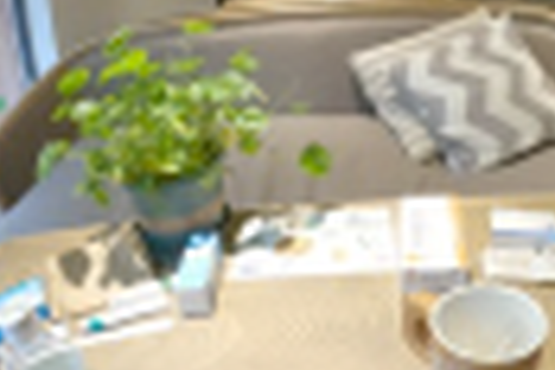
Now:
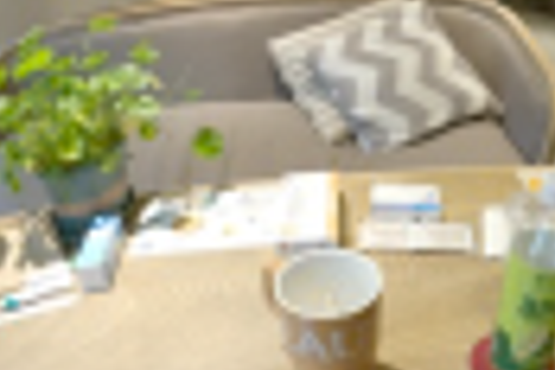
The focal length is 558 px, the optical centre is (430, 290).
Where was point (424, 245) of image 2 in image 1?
[550, 277]
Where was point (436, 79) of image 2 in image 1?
[525, 99]
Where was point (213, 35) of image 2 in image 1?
[292, 47]
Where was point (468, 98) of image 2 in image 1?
out of view
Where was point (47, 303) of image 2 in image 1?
[139, 326]
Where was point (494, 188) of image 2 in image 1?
out of view
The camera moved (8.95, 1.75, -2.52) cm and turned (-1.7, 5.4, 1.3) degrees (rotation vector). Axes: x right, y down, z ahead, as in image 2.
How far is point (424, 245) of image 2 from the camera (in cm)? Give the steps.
Same point in image 1: (550, 277)
Lens distortion: small
Without the rotation = (550, 277) rotated by (1.7, -5.4, -1.3) degrees = (496, 259)
Parallax in x = 496 - 424 = 72 px
Pixels from centre = 496 - 430 = 66 px
Depth = (focal length * move right - pixels from centre * move ahead) / parallax = (558 * 8.95 - 66 * (-2.52)) / 72 = (4994.1 - (-166.32)) / 72 = 5160.42 / 72 = 71.7 cm
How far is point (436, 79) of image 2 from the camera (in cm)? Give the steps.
Same point in image 1: (525, 99)
Lens distortion: too large to triangulate
Depth by eye: about 140.2 cm
